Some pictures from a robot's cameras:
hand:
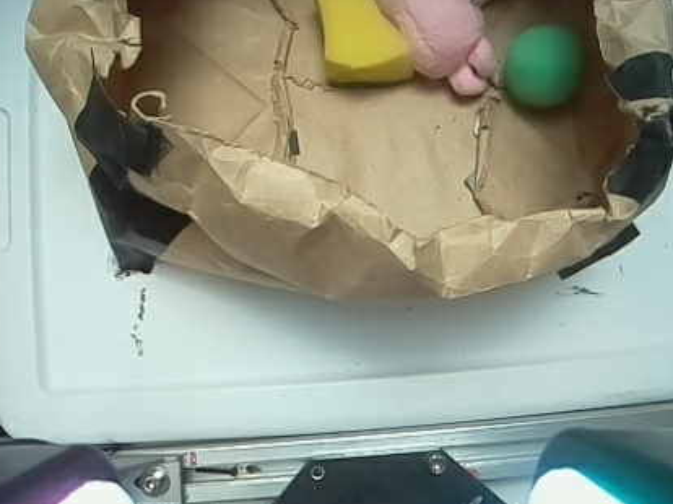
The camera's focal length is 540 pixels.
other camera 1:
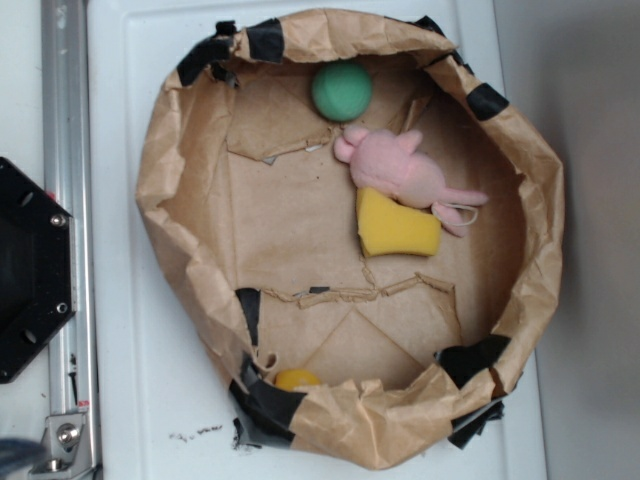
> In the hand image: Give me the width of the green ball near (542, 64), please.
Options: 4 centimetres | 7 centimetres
4 centimetres
